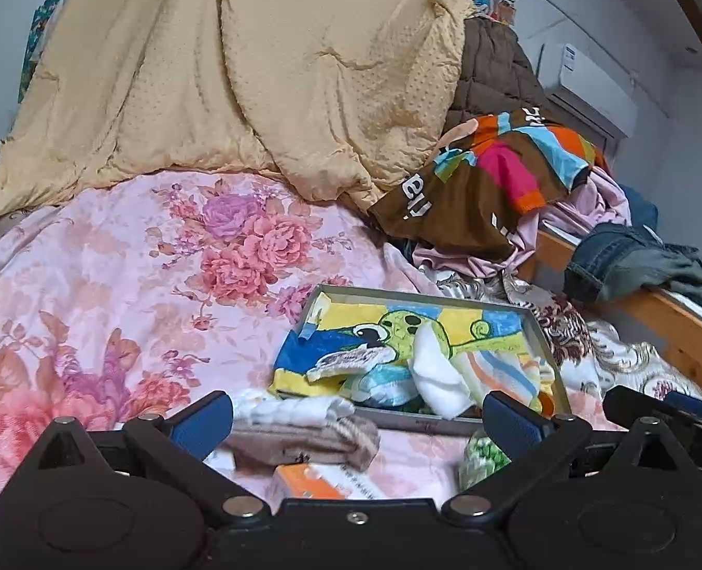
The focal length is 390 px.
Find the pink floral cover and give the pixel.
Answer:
[110,281]

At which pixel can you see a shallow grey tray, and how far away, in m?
(542, 345), 0.526 m

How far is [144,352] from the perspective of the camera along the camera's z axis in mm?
414

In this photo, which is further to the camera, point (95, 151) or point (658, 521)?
point (95, 151)

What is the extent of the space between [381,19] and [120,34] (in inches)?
31.09

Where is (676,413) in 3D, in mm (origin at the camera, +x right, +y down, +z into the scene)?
(151, 58, 125)

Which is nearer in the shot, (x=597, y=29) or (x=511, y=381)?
(x=511, y=381)

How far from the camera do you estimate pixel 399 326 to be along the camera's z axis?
59.1 centimetres

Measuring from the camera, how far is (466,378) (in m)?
0.425

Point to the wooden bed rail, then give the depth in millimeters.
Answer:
(689, 327), 437 millimeters

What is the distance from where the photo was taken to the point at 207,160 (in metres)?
0.779

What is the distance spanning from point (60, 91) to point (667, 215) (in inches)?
136.43

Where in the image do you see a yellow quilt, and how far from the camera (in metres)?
(260,73), 0.909 metres

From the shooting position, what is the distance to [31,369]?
251 millimetres

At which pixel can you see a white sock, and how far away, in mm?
[291,408], 304 mm

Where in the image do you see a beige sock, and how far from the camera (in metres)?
(312, 444), 0.309 metres

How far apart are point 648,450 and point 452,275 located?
0.703 m

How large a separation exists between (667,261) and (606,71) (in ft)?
6.468

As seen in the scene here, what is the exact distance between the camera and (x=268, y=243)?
746mm

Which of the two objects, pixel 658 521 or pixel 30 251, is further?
pixel 30 251

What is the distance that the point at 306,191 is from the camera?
835mm

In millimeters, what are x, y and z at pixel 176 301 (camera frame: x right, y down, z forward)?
(-244, 22, 505)

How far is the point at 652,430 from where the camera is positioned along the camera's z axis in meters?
0.076
